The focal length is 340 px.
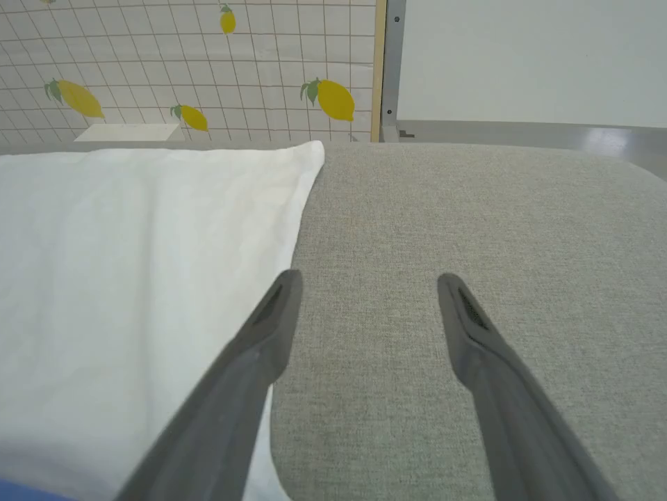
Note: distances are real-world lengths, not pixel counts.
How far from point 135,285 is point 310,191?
128mm

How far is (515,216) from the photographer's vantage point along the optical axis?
0.784 ft

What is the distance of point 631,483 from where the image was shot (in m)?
0.123

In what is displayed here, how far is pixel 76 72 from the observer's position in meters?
0.768

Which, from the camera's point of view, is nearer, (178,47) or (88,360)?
(88,360)

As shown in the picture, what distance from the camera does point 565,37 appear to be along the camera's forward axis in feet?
2.527

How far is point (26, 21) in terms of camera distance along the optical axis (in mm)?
695

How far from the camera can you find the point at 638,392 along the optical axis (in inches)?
5.86

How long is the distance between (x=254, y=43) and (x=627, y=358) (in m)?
0.780

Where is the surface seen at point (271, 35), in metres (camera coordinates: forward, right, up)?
(0.687, -0.123, 0.429)

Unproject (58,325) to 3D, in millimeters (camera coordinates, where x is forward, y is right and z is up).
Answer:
(179, -138, -38)

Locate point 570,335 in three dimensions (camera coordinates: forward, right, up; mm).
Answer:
(170, 123, -45)

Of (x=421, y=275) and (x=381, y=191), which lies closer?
(x=421, y=275)

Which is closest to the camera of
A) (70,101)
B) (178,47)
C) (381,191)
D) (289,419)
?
(289,419)

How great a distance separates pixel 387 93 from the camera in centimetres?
87.7

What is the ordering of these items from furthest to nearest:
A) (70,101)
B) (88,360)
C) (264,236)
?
(70,101)
(264,236)
(88,360)

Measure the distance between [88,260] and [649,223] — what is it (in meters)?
0.391

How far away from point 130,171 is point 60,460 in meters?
0.212

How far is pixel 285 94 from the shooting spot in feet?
2.530

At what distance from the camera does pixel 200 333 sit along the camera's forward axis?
17.1 cm

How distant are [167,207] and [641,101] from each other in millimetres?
1197

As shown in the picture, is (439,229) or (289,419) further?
(439,229)

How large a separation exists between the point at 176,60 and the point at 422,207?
0.730m
